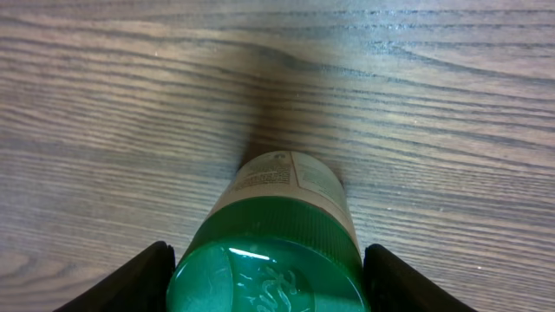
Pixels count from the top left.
gripper tip distance to the green-lidded jar (centimetres): 2.0
